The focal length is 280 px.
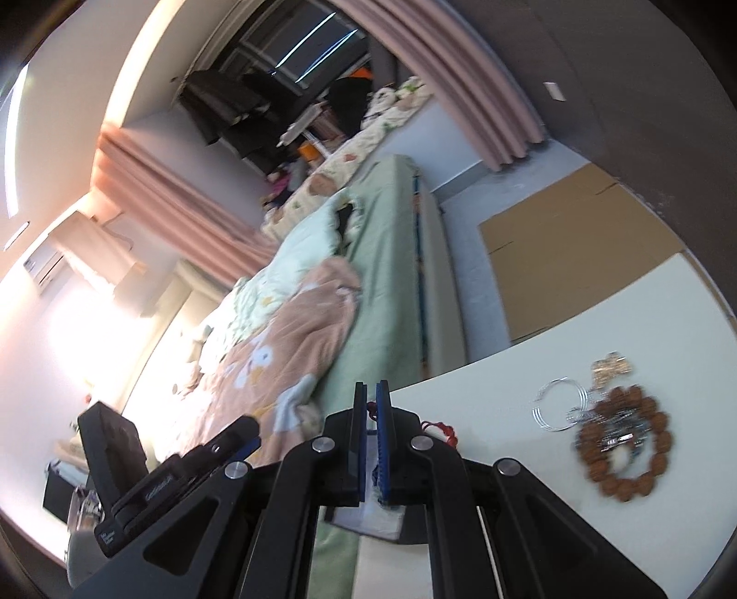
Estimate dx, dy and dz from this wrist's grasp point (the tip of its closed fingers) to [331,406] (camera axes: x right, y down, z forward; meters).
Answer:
(-0.065, 0.120, 0.342)

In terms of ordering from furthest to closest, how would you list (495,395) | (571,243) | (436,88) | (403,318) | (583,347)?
(436,88) → (571,243) → (403,318) → (495,395) → (583,347)

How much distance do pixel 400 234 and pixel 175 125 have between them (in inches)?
100.77

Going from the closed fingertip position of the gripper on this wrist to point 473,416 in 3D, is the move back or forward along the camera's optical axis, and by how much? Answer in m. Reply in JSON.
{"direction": "forward", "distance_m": 0.148}

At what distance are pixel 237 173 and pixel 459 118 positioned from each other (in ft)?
6.374

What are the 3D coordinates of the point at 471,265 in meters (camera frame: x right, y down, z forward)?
(0.434, -0.210, 1.126)

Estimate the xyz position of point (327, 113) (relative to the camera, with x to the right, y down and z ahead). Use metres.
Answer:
(-0.335, -1.649, 1.868)

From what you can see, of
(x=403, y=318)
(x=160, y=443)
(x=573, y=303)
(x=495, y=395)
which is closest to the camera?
(x=495, y=395)

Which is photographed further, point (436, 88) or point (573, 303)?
point (436, 88)

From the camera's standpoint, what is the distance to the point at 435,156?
1.433m

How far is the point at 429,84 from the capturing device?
1.021m

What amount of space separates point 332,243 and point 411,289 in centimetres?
30.9

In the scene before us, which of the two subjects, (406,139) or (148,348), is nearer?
(406,139)

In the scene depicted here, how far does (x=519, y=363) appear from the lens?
0.889 ft

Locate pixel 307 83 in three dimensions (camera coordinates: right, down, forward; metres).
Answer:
(-0.549, -2.093, 1.874)

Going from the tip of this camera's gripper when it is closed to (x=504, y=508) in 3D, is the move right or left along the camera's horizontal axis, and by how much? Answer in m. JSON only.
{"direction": "right", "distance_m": 0.036}

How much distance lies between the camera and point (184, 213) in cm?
170.7

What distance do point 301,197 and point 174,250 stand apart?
1.516 m

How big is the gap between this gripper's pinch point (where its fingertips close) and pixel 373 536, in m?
0.185

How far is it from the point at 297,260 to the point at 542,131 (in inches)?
58.18

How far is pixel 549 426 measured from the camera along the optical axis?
0.680ft

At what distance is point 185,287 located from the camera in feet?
7.215

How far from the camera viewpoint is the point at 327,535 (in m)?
0.298

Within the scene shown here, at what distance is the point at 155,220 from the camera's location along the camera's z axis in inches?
70.16

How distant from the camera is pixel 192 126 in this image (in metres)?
1.858

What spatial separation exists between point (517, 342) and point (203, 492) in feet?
2.851

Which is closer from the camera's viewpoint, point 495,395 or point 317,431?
point 495,395
